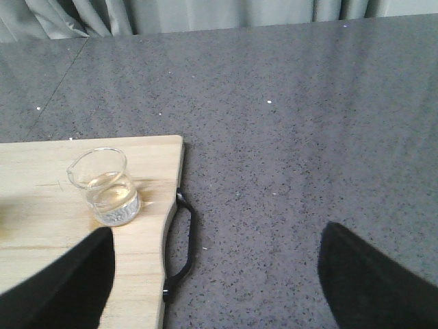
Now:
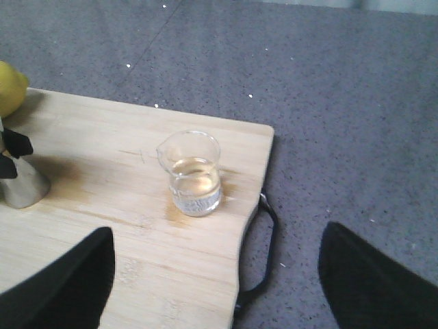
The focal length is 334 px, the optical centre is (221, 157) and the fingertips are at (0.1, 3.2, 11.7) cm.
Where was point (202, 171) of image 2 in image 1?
[117, 184]
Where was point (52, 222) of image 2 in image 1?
out of view
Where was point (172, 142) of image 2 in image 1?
[81, 163]
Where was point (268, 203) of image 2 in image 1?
[185, 200]
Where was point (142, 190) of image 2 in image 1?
[64, 215]
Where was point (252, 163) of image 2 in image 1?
[166, 169]
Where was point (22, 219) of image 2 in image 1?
out of view
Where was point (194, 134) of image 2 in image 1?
[99, 151]
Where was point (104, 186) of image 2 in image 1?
[25, 220]
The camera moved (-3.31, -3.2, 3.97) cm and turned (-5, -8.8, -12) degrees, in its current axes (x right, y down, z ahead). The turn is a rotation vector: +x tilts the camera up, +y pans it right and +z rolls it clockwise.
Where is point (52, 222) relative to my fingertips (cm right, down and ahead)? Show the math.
Same point in image 1: out of view, so can't triangulate
Depth by eye ≈ 29.4 cm
Right of the camera ≈ -14.7 cm
Down from the camera ≈ 5.7 cm
From the fingertips = (right, down, depth) − fingertips = (-14.7, 5.7, 29.4) − (0.1, 3.2, 11.7) = (-14.8, 2.5, 17.7) cm
Is that point where the fingertips would close? no
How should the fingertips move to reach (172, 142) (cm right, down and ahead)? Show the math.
Same point in image 1: (81, 163)
Lens distortion: small
With the camera's turn undone = (81, 163) rotated by (5, 8.8, 12) degrees = (142, 112)
Shift in x = 142 − 172 = -30 px
Pixels from centre = 142 − 221 = -79 px
Depth = (focal length × move right − pixels from centre × move ahead) / shift = (334 × (-3.31) − (-79) × 3.97) / (-30) = (-1105.54 − (-313.63)) / (-30) = -791.91 / (-30) = 26.4 cm
Right of the camera = (x − centre x) × depth / focal length = (172 − 221) × 26.4 / 334 = -3.9 cm
Down from the camera = (y − centre y) × depth / focal length = (142 − 157) × 26.4 / 334 = -1.2 cm
From the fingertips = (right, down, depth) − fingertips = (-3.9, -1.2, 26.4) − (0.1, 3.2, 11.7) = (-4.0, -4.4, 14.7) cm
Is that point where the fingertips would close? no
